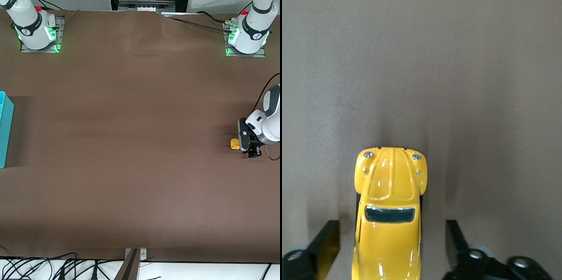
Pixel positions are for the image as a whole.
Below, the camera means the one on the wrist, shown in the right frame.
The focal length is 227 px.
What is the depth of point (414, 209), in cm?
13.9
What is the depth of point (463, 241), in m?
0.125
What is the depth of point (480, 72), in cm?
16.7
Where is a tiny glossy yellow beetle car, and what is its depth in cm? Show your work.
Pixel: (388, 213)
Edges: (357, 213), (420, 214)
Span in pixels = sqrt((420 - 357)**2 + (214 - 213)**2) = 63 px
Physical span ~ 3.9 cm
Depth = focal length * physical span / span in pixels = 227 * 3.9 / 63 = 14.1 cm
